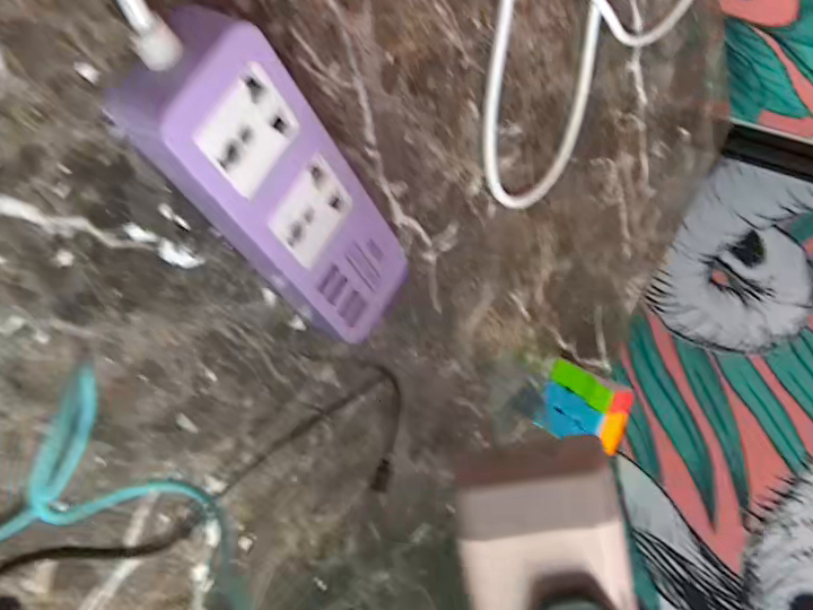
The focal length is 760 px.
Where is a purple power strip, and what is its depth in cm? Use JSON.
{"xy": [219, 118], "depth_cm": 25.3}
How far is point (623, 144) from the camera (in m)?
0.622
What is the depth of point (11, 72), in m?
0.227
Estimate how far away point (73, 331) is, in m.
0.270
